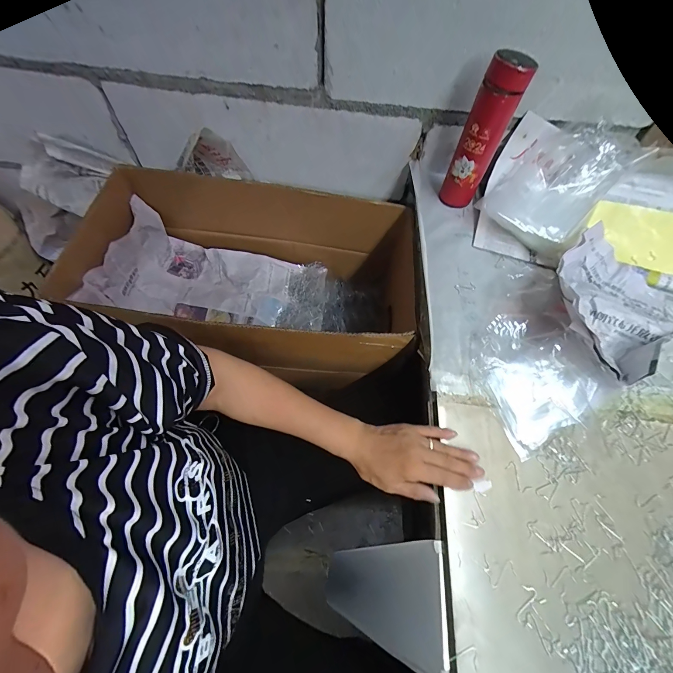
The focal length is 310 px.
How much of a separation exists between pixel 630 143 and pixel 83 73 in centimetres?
101.2

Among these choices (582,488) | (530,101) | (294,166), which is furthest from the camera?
(294,166)

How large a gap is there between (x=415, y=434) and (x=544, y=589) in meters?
0.206

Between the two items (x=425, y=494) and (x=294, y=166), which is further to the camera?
(x=294, y=166)

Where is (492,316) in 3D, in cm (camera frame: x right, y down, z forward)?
(25.0, -3.2, 50.0)

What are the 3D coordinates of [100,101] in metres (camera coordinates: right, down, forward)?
(-0.398, -0.396, 0.528)

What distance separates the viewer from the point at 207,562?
27.6 centimetres

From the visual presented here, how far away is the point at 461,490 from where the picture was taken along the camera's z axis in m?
0.378

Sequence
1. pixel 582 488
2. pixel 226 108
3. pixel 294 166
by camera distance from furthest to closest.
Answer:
pixel 294 166
pixel 226 108
pixel 582 488

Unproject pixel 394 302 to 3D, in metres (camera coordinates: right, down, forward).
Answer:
(0.147, -0.086, 0.794)

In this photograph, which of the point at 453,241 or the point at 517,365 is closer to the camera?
the point at 517,365

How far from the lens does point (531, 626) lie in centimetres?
32.6

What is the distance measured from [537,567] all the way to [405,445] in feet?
0.636

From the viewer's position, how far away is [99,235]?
2.398 ft

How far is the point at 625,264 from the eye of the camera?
558 millimetres

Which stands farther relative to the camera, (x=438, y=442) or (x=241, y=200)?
(x=241, y=200)

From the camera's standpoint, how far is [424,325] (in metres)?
0.509

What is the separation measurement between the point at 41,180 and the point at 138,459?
2.627ft

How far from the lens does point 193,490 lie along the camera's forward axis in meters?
0.277

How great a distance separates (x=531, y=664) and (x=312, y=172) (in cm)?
90.8

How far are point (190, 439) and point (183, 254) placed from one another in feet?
1.942

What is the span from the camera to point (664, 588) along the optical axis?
351 millimetres

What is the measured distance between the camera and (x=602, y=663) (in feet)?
1.036
